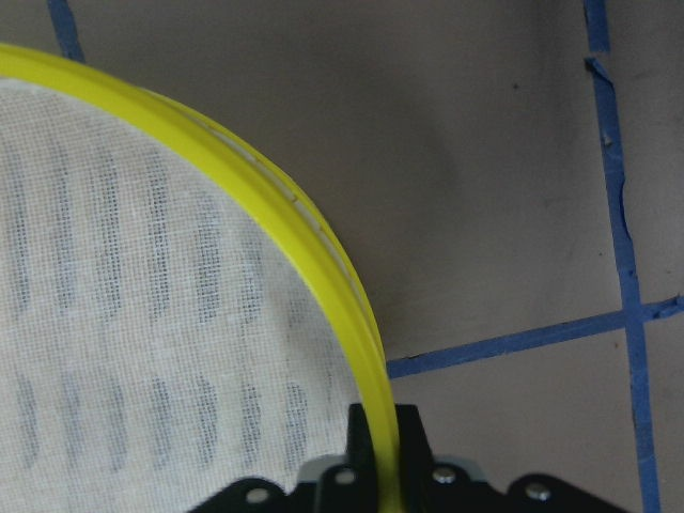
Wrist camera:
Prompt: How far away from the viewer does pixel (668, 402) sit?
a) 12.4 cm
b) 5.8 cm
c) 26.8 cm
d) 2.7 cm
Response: c) 26.8 cm

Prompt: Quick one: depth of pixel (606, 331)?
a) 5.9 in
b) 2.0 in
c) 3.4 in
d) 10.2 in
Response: d) 10.2 in

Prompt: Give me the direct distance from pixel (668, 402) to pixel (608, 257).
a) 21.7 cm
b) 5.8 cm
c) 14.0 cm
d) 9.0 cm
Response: d) 9.0 cm

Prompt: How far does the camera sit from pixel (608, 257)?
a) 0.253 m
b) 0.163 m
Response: a) 0.253 m

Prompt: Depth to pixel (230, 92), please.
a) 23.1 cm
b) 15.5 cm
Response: a) 23.1 cm

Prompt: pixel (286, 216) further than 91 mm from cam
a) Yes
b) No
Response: a) Yes

